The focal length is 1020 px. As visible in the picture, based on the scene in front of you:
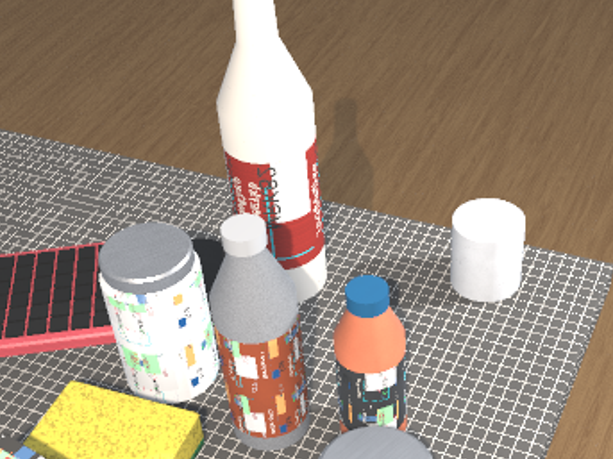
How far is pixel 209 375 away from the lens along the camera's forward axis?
2.672 ft

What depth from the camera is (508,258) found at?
2.802 ft

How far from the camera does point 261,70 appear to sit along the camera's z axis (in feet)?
2.539

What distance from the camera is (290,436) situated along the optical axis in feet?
2.510

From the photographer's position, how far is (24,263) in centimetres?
94.5

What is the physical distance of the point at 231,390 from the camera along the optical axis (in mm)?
742

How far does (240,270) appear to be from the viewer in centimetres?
67.8

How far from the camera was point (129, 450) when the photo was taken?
0.734 m

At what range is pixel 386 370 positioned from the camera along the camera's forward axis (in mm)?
711
